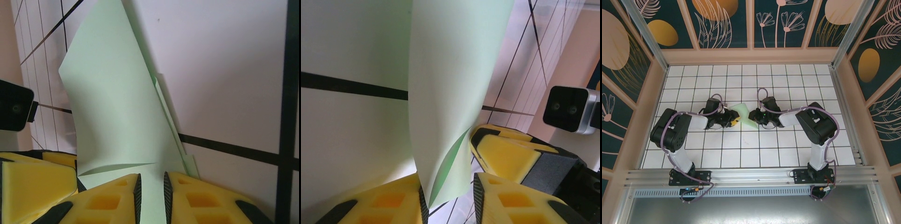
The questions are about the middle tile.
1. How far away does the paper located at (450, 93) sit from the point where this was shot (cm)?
Roughly 8.7 cm.
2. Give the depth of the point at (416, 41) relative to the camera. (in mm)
Roughly 67 mm.
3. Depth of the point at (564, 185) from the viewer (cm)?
Roughly 15.0 cm.
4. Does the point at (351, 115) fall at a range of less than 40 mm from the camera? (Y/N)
N.
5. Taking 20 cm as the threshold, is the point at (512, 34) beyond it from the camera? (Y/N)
N.
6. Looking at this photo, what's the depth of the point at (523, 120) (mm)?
Roughly 431 mm.
